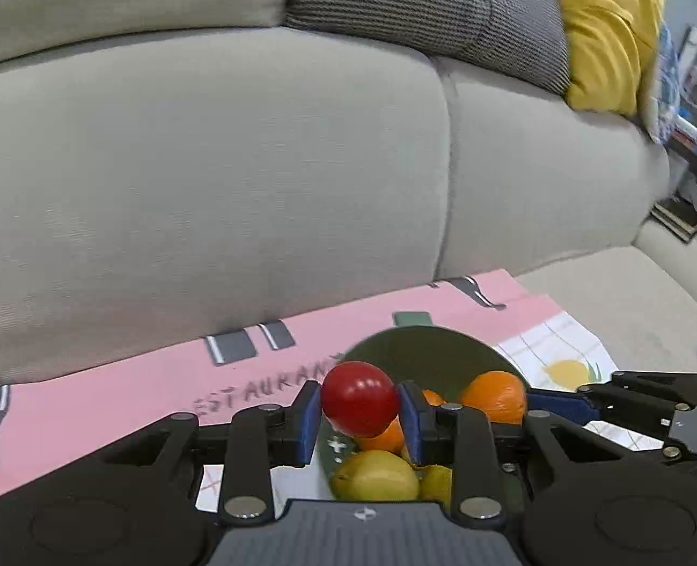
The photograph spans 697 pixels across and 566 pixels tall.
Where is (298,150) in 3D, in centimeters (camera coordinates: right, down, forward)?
(-4.7, -12.2, 35.5)

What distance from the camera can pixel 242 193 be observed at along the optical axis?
0.340 m

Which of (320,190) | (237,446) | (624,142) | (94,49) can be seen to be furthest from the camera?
(624,142)

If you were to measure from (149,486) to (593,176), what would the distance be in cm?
77.8

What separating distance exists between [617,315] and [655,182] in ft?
1.840

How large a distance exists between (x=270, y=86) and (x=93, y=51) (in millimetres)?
168

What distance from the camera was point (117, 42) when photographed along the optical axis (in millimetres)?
260

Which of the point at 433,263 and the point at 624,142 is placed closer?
the point at 433,263

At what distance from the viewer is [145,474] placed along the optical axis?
66 mm

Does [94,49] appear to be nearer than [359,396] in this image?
No

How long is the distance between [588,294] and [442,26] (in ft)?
1.518

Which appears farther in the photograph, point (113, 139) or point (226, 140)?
point (226, 140)

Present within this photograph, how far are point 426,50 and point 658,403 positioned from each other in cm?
45.5

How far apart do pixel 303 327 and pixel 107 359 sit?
0.653 feet

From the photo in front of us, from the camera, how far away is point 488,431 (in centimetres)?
8.7

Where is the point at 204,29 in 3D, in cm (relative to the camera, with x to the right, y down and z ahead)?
(-13.7, -23.7, 30.3)

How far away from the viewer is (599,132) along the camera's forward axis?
0.606 m

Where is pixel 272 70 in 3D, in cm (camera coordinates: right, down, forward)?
(-7.1, -19.3, 32.3)

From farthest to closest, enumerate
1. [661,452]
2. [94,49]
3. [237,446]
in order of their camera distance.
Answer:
[94,49] > [661,452] > [237,446]

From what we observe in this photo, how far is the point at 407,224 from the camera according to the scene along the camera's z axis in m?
0.446

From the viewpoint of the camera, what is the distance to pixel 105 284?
30.1 cm

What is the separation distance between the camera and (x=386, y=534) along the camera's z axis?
0.179 feet

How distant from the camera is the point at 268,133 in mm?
336
